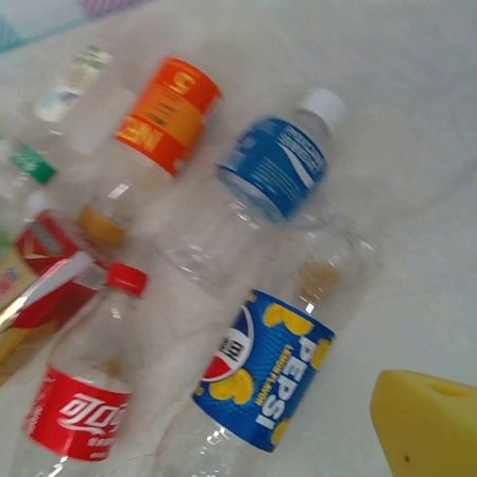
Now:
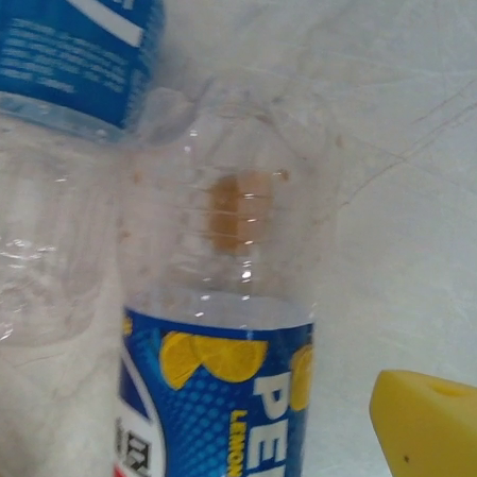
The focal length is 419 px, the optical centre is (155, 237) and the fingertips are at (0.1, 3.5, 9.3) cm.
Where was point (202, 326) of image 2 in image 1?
[290, 306]
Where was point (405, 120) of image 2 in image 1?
[421, 276]
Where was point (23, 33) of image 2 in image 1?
[267, 164]
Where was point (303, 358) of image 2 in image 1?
[324, 346]
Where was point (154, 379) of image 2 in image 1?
[258, 320]
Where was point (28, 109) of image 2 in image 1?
[251, 192]
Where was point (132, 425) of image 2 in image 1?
[235, 338]
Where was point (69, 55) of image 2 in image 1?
[281, 180]
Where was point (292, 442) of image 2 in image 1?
[305, 377]
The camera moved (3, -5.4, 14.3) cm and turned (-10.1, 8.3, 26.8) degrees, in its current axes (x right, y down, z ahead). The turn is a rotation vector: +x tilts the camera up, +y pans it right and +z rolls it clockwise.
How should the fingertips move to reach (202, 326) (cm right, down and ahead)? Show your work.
Same point in image 1: (290, 306)
Lens distortion: small
Corrected for the turn = (290, 306) rotated by (10.1, -8.3, -26.8) degrees = (226, 181)
Parallax in y = 181 - 326 = -145 px
Pixels from centre = 181 - 237 = -56 px
Depth = (focal length * move down - pixels from centre * move ahead) / parallax = (419 * (-5.4) - (-56) * 14.3) / (-145) = (-2262.6 - (-800.8)) / (-145) = -1461.8 / (-145) = 10.1 cm
Right of the camera = (x - centre x) * depth / focal length = (202 - 155) * 10.1 / 419 = 1.1 cm
Down from the camera = (y - centre y) * depth / focal length = (326 - 237) * 10.1 / 419 = 2.1 cm
Offset = (right, down, depth) - fingertips = (1.1, 2.1, 10.1) - (0.1, 3.5, 9.3) = (1.0, -1.4, 0.8) cm
Between the fingers? maybe
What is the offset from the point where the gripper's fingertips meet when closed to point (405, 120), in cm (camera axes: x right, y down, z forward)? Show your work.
Same point in image 1: (421, 276)
Lens distortion: small
Corrected for the turn = (421, 276) rotated by (10.1, -8.3, -26.8) degrees = (323, 100)
Parallax in x = 323 - 405 = -82 px
Pixels from centre = 323 - 155 = 168 px
Depth = (focal length * move right - pixels from centre * move ahead) / parallax = (419 * 3 - 168 * 14.3) / (-82) = (1257 - 2402.4) / (-82) = -1145.4 / (-82) = 14.0 cm
Right of the camera = (x - centre x) * depth / focal length = (405 - 155) * 14.0 / 419 = 8.4 cm
Down from the camera = (y - centre y) * depth / focal length = (120 - 237) * 14.0 / 419 = -3.9 cm
Offset = (right, down, depth) - fingertips = (8.4, -3.9, 14.0) - (0.1, 3.5, 9.3) = (8.3, -7.4, 4.7) cm
Between the fingers? no
